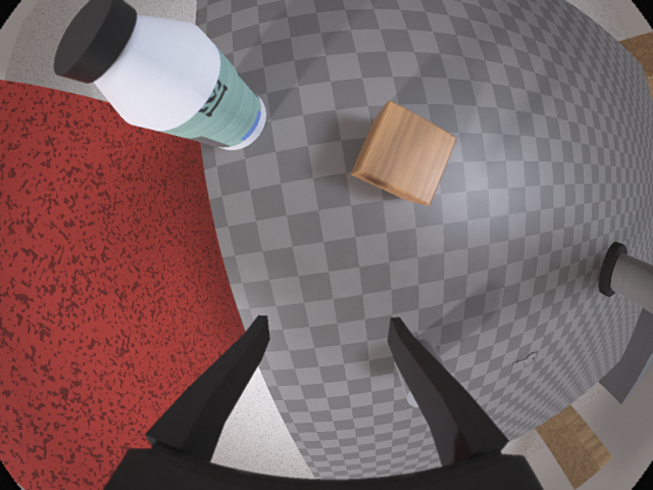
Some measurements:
Q: Find the distance between the block at 404,154 and the camera.
Options: 53 mm | 82 mm | 128 mm
A: 128 mm
Q: Can you tell how far the bottle at 160,75 is from the camera?
Options: 56 mm | 26 mm
A: 56 mm
Q: Ranking point 282,422 and point 266,234 by distance from the camera, which comes out farther?
Options: point 266,234 | point 282,422
A: point 282,422
Q: I'd like the distance from the camera to the key at 526,359.
Options: 428 mm | 227 mm
A: 227 mm
Q: distance camera point 450,186
Options: 17 mm | 82 mm | 179 mm | 37 mm
A: 179 mm
Q: Between the block at 404,154 and the bottle at 160,75, what's the distance?
Options: 312 mm | 126 mm | 198 mm
A: 126 mm
